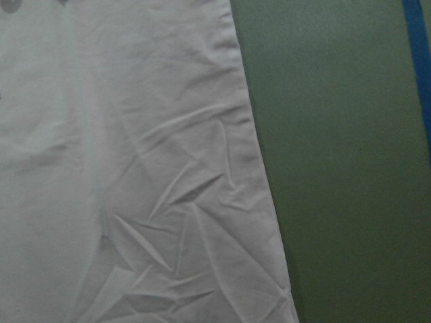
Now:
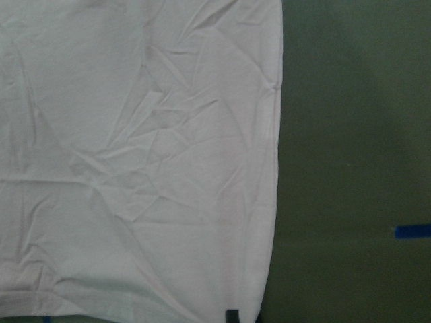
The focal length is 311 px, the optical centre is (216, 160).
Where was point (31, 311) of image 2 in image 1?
out of view
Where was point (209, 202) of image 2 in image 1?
out of view
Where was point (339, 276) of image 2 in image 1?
out of view
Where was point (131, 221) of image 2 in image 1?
out of view
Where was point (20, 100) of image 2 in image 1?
out of view
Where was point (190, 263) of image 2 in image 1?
out of view
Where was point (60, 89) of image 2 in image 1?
out of view
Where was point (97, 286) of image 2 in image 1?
out of view
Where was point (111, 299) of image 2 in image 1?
out of view
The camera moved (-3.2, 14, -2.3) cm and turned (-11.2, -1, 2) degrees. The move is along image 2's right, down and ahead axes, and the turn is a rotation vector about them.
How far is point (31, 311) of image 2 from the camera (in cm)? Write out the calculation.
Same point in image 1: out of view, so can't triangulate
Depth by eye ≈ 29.7 cm
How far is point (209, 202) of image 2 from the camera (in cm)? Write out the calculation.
Same point in image 1: out of view, so can't triangulate
Depth by eye ≈ 24.6 cm
